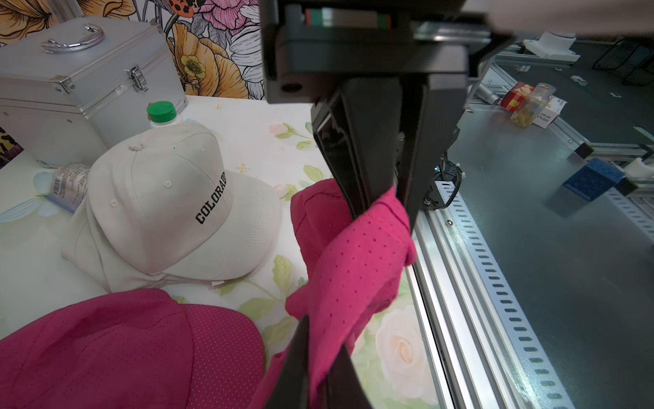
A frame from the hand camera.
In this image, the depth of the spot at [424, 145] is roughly nine centimetres.
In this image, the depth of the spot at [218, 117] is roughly fifty-five centimetres.
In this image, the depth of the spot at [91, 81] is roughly thirty-four centimetres.
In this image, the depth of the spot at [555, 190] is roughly forty-eight centimetres.
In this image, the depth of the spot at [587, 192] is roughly forty-six centimetres.
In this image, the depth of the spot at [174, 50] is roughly fifty-nine centimetres.
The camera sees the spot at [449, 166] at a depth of forty-eight centimetres.
